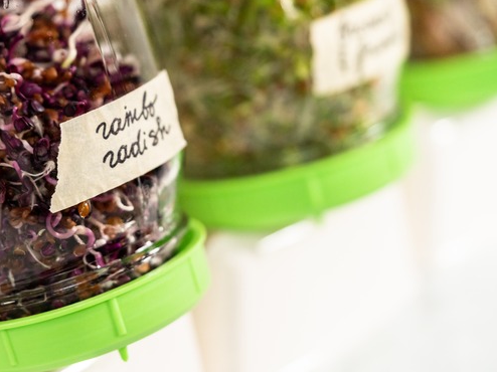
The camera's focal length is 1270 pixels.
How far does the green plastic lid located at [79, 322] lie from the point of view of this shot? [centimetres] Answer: Around 40 cm.
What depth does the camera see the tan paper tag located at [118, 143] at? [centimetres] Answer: 40 cm or so.
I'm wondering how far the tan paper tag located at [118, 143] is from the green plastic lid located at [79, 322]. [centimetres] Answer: Somewhere around 6 cm.
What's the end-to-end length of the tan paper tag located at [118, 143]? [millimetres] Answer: Estimated 51 mm.
